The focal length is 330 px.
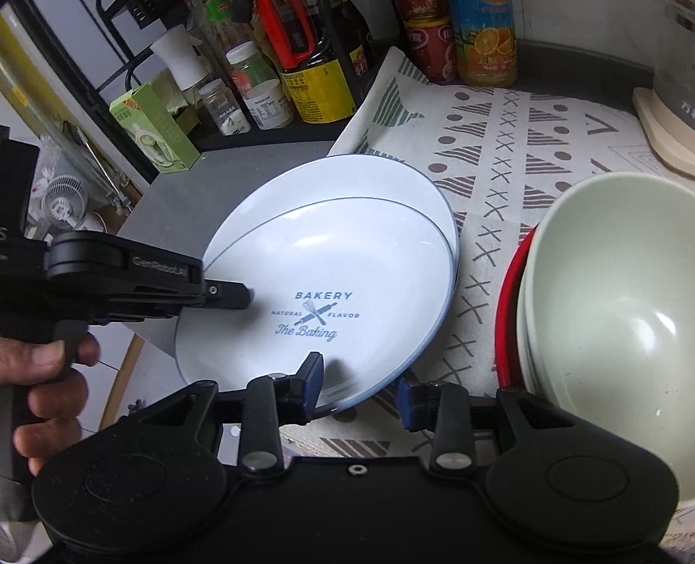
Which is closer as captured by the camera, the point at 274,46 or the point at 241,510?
the point at 241,510

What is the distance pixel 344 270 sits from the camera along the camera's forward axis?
21.2 centimetres

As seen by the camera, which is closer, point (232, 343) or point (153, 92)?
point (232, 343)

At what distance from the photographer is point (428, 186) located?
0.639 feet

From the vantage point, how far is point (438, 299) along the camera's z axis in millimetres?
155

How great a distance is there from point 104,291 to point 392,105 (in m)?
0.353

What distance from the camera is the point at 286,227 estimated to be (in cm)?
24.2

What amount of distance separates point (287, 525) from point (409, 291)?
148mm

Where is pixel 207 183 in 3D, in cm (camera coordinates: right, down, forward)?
(-20.4, -14.3, 43.6)

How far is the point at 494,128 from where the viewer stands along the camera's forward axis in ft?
1.011

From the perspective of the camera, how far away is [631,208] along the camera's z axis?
12.0cm

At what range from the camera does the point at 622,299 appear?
14.6 centimetres

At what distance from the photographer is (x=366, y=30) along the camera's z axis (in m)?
0.345

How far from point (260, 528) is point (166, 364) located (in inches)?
59.49

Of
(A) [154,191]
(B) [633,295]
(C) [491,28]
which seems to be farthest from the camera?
(A) [154,191]

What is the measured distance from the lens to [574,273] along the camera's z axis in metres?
0.143

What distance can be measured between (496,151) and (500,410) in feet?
0.957

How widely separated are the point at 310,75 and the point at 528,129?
24.5 centimetres

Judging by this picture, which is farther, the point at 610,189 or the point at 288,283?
the point at 288,283

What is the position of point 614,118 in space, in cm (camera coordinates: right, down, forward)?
(32.1, -20.1, 26.2)

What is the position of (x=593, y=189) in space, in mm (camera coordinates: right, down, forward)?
(116, -45, 120)

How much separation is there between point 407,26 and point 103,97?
1.050 meters

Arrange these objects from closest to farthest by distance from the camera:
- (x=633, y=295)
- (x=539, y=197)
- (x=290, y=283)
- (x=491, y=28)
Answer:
1. (x=633, y=295)
2. (x=290, y=283)
3. (x=539, y=197)
4. (x=491, y=28)
